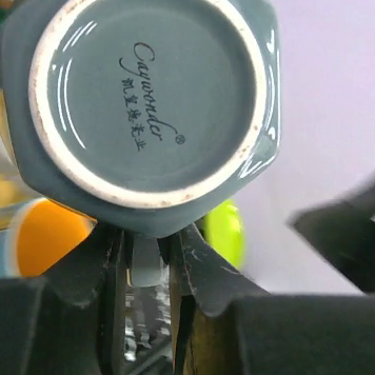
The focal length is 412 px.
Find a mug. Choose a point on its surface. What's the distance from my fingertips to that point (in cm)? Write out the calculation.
Where the fingertips would meet: at (151, 214), depth ≈ 14.9 cm
Mug: at (149, 83), depth ≈ 8.0 cm
Forward = object depth - fingertip depth = 8.0 - 14.9 = -6.9 cm
Right of the fingertips ≈ 0.1 cm
Down from the fingertips ≈ -3.4 cm
Total distance = sqrt(forward^2 + right^2 + down^2) = sqrt((-6.9)^2 + 0.1^2 + (-3.4)^2) = 7.7 cm
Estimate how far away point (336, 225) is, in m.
0.295
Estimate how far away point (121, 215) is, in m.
0.086
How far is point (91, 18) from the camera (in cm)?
7.7
